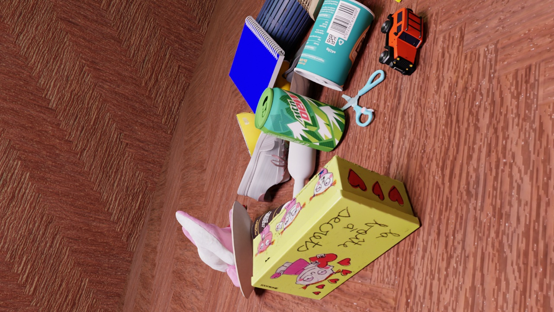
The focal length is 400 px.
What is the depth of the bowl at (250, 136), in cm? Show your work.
Opposite edges: (237, 113), (252, 154)
True span ≈ 10.9 cm
Span in the image = √((252 − 237)² + (154 − 113)²) = 44 px
Depth = focal length × true span ÷ span in the image = 400 × 10.9 ÷ 44 = 99.1 cm
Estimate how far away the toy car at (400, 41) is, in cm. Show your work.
Opposite edges: (409, 8), (394, 69)
True span ≈ 9.3 cm
Span in the image = √((409 − 394)² + (69 − 8)²) = 63 px
Depth = focal length × true span ÷ span in the image = 400 × 9.3 ÷ 63 = 59.0 cm
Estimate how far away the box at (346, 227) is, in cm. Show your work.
Opposite edges: (253, 285), (396, 180)
True span ≈ 24.1 cm
Span in the image = √((396 − 253)² + (285 − 180)²) = 177 px
Depth = focal length × true span ÷ span in the image = 400 × 24.1 ÷ 177 = 54.5 cm
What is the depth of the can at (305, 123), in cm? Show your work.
Opposite edges: (257, 105), (343, 133)
True span ≈ 15.9 cm
Span in the image = √((343 − 257)² + (133 − 105)²) = 90 px
Depth = focal length × true span ÷ span in the image = 400 × 15.9 ÷ 90 = 70.7 cm
